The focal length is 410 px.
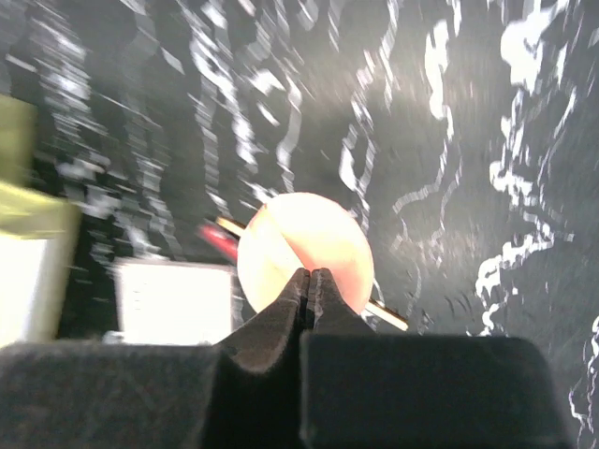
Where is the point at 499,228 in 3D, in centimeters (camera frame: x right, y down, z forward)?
(13.9, 0.3, 27.1)

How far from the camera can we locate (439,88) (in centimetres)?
25.2

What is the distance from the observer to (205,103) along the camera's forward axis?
0.275 m

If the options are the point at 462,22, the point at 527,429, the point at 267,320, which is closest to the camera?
the point at 527,429

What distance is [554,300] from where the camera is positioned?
27.9cm

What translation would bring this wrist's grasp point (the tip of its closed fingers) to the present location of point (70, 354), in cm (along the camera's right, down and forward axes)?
(-2.3, -0.8, -11.5)

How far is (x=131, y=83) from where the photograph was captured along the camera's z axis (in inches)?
10.92

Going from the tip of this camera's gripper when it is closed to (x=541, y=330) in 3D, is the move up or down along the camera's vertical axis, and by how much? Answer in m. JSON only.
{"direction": "down", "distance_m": 0.060}

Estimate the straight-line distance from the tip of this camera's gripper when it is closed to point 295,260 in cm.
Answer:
0.9

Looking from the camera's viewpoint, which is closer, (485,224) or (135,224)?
(485,224)

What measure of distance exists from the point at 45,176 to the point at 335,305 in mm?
281

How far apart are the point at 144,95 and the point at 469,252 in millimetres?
246

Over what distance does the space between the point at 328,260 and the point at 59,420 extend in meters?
0.122

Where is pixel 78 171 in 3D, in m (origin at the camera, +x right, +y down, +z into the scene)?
(-0.155, -0.037, 0.299)

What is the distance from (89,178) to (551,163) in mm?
318

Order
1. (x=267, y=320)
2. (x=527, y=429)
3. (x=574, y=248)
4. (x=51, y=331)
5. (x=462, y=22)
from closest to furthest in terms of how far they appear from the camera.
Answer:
(x=527, y=429)
(x=267, y=320)
(x=462, y=22)
(x=574, y=248)
(x=51, y=331)

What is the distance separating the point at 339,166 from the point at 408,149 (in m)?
0.048

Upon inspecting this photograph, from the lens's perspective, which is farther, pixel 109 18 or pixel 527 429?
pixel 109 18

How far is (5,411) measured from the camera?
32 mm

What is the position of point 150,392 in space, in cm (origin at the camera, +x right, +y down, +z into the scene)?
(-1.1, 1.3, 3.2)

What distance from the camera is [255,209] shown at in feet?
0.950

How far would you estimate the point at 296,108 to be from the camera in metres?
0.268

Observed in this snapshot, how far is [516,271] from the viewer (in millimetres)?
277

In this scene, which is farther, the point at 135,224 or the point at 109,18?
the point at 135,224

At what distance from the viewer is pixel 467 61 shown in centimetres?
24.6

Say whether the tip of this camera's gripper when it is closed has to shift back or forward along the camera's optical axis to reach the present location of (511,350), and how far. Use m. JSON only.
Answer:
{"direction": "back", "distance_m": 0.117}

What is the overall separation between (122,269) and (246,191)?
0.109m
